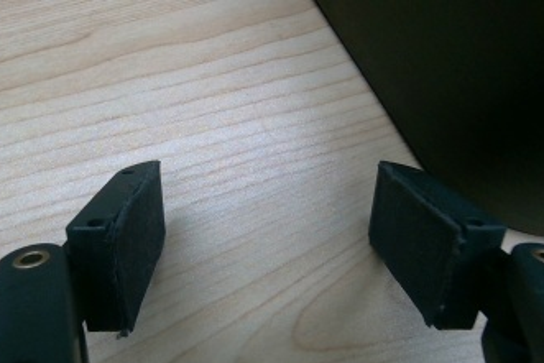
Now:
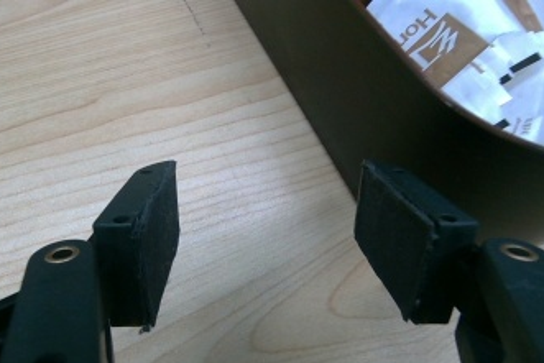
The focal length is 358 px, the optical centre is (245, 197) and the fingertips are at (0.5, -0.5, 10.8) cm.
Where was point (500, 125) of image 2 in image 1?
out of view
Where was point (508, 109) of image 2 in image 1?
out of view
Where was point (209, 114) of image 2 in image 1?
[231, 52]
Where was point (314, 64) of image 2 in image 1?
out of view
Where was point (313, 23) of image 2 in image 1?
out of view
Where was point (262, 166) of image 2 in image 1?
[298, 117]
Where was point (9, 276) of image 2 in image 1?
out of view
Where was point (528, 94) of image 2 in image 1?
out of view
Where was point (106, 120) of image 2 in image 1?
[102, 59]
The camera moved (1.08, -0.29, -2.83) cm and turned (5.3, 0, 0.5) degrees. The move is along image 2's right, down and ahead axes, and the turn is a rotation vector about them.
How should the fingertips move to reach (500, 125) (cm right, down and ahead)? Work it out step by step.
Match in image 1: out of view, so can't triangulate
Estimated depth ~ 12.0 cm
Right of the camera ~ 8.7 cm
Down from the camera ~ -2.4 cm
Offset = (right, down, depth) - fingertips = (8.7, -2.4, 12.0) - (0.5, -0.5, 10.8) = (8.2, -1.9, 1.2) cm
Between the fingers? no
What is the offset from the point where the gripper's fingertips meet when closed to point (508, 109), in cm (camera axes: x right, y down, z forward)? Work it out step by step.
Match in image 1: out of view, so can't triangulate
Estimated depth ~ 12.1 cm
Right of the camera = (x - centre x) * depth / focal length = (508 - 245) * 12.1 / 358 = 8.9 cm
Down from the camera = (y - centre y) * depth / focal length = (109 - 197) * 12.1 / 358 = -3.0 cm
Offset = (right, down, depth) - fingertips = (8.9, -3.0, 12.1) - (0.5, -0.5, 10.8) = (8.4, -2.5, 1.3) cm
Between the fingers? no
